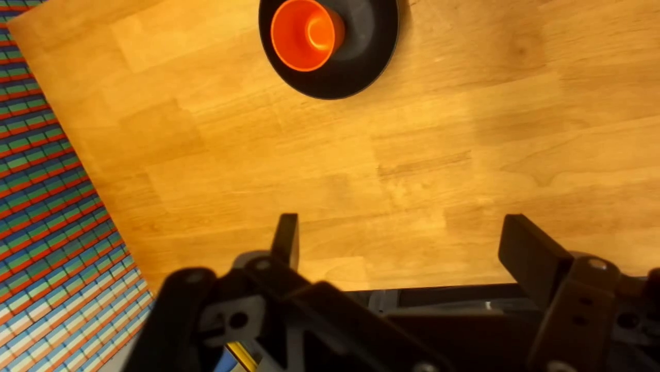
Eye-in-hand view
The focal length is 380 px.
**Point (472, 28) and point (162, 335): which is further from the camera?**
Point (472, 28), I'd say.

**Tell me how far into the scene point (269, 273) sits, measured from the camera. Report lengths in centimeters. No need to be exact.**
It's 11 cm away.

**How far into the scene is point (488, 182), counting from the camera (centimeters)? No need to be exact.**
Roughly 53 cm.

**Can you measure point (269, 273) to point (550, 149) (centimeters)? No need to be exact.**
49 cm or so.

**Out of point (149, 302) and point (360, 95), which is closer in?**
Point (360, 95), it seems.

